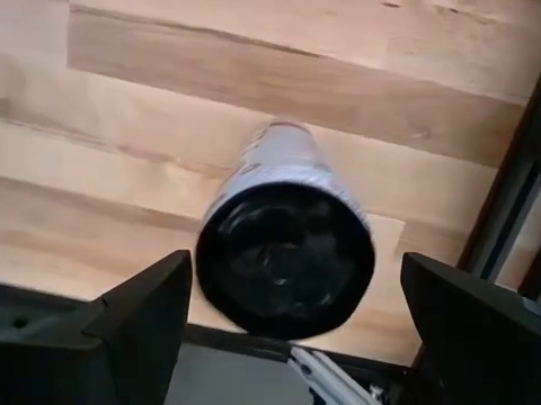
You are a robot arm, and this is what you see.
[request] Say the depth of point (196, 118). No need to be exact.
[reply] 10 inches
[request] Depth estimate for the dark-ended can located at (285, 261), please. No need to be exact.
[reply] 4 inches
[request] I'd like the distance from the camera to point (223, 212). No need to be exact.
[reply] 4 inches
[request] Checking: how far is point (464, 183) from my camera right now? No need to be exact.
[reply] 10 inches
